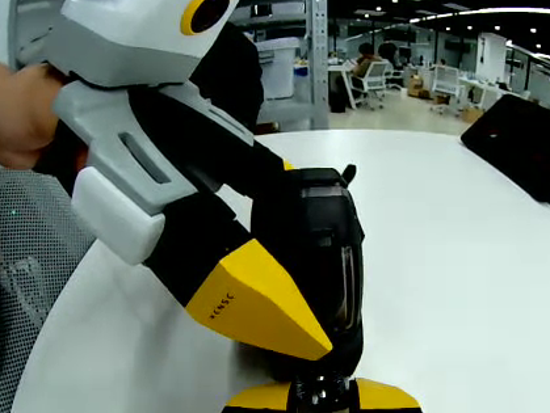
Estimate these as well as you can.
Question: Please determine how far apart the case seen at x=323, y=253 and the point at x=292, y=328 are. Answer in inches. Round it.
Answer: 1 in

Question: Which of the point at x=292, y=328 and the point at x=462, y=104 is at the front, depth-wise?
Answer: the point at x=292, y=328

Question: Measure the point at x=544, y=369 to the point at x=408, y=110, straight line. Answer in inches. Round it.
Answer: 165 in

